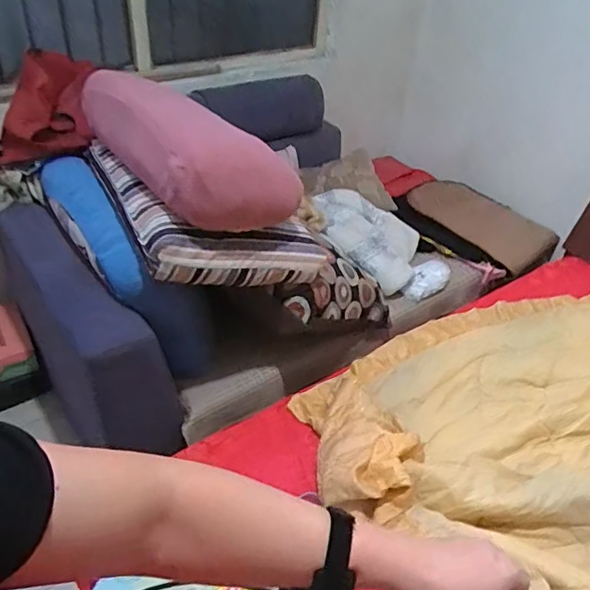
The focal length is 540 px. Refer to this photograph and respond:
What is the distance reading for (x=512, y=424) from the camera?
1445 millimetres

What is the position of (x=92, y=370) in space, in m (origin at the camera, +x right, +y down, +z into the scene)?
(-0.514, 0.193, 1.371)

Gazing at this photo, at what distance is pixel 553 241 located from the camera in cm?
250.3

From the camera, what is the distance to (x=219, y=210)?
1.228 meters

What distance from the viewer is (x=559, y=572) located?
1089mm

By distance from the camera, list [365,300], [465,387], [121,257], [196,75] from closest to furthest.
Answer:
[121,257] → [465,387] → [365,300] → [196,75]

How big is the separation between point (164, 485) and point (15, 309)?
74.74 inches

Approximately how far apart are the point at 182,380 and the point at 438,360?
2.564 feet

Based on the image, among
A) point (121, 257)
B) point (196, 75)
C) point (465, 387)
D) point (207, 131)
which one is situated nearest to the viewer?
point (207, 131)

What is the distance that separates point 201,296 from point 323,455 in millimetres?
528

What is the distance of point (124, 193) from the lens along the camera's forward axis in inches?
54.31

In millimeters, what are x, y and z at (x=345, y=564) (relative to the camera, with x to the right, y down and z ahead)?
(43, 229, 458)

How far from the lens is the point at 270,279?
1.404 m

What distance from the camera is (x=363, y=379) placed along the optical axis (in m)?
1.521

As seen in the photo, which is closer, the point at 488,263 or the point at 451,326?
the point at 451,326

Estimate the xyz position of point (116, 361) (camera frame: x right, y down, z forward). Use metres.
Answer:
(-0.450, 0.167, 1.358)

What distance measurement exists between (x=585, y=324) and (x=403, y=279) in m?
0.632

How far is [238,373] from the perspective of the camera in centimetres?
165.9

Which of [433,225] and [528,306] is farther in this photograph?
[433,225]

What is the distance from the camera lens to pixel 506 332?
69.76 inches

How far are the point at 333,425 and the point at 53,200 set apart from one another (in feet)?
3.467

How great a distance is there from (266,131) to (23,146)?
1005 millimetres

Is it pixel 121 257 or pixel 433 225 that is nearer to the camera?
pixel 121 257
